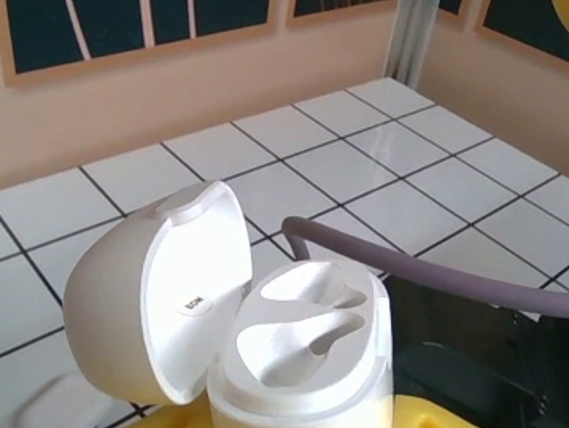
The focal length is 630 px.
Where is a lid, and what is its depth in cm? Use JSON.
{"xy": [153, 298], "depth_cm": 7.4}
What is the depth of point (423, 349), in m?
0.192
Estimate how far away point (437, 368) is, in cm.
19.6
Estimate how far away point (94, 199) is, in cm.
62.6
